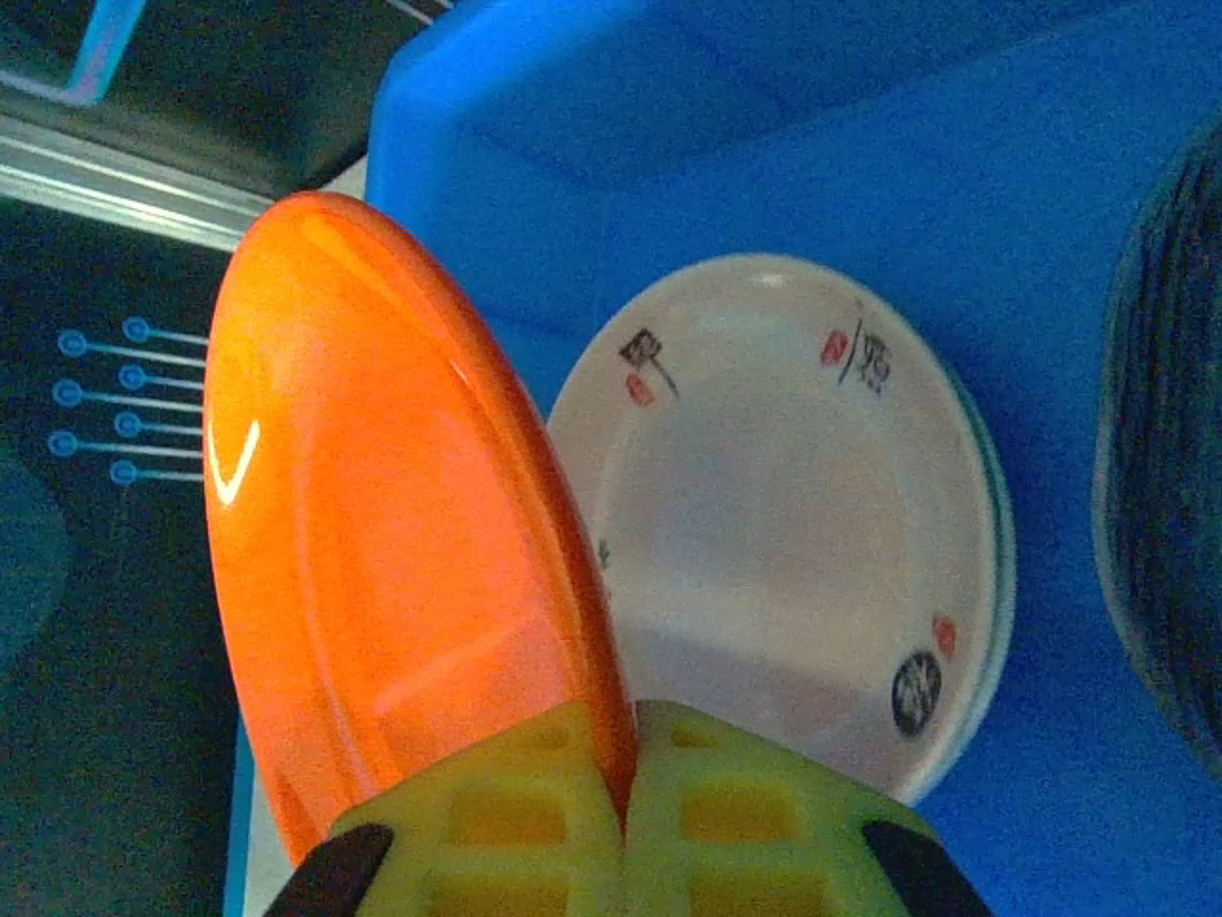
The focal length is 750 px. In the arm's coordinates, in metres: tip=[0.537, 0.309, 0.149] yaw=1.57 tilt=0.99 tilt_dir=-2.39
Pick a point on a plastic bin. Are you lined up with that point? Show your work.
Plastic bin: pixel (948, 151)
Spot straight below the gripper: (932, 691)
Error right in the picture ≈ 0.004 m
Error up in the picture ≈ 0.133 m
Picture right, in the arm's axes = (cos(yaw), sin(yaw)) = (cos(1.57), sin(1.57)) = (0.001, 1.000)
Picture up, in the arm's axes = (-sin(yaw), cos(yaw)) = (-1.000, 0.001)
Move = error right · picture right + error up · picture up = 0.004 · (0.001, 1.000) + 0.133 · (-1.000, 0.001) = (-0.133, 0.004) m
Goal = tip + move = (0.537, 0.309) + (-0.133, 0.004) = (0.404, 0.313) m
Length of the move = √((-0.133)² + 0.004²) = 0.133 m
Lined up (within 0.02 m)? 0.133 ≥ 0.02, so no
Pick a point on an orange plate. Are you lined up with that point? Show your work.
Orange plate: pixel (409, 591)
Spot straight below the gripper: (932, 691)
Error right in the picture ≈ -0.061 m
Error up in the picture ≈ 0.021 m
Picture right, in the arm's axes = (cos(yaw), sin(yaw)) = (cos(1.57), sin(1.57)) = (0.001, 1.000)
Picture up, in the arm's axes = (-sin(yaw), cos(yaw)) = (-1.000, 0.001)
Move = error right · picture right + error up · picture up = -0.061 · (0.001, 1.000) + 0.021 · (-1.000, 0.001) = (-0.021, -0.061) m
Goal = tip + move = (0.537, 0.309) + (-0.021, -0.061) = (0.516, 0.248) m
Length of the move = √((-0.021)² + (-0.061)²) = 0.065 m
Lined up (within 0.02 m)? 0.065 ≥ 0.02, so no
